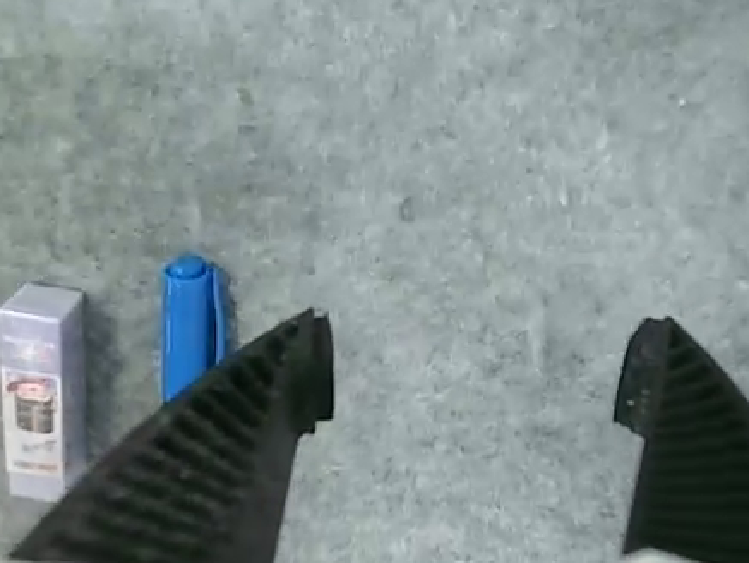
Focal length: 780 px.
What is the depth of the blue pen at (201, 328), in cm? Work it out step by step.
Actual size: about 1.5 cm
Edges: (163, 328), (225, 328)
Apparent size = 225 - 163 = 62 px
Depth = focal length * actual size / apparent size = 780 * 1.5 / 62 = 18.9 cm
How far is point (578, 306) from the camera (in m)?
0.20
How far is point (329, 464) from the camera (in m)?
0.22
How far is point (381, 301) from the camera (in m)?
0.20
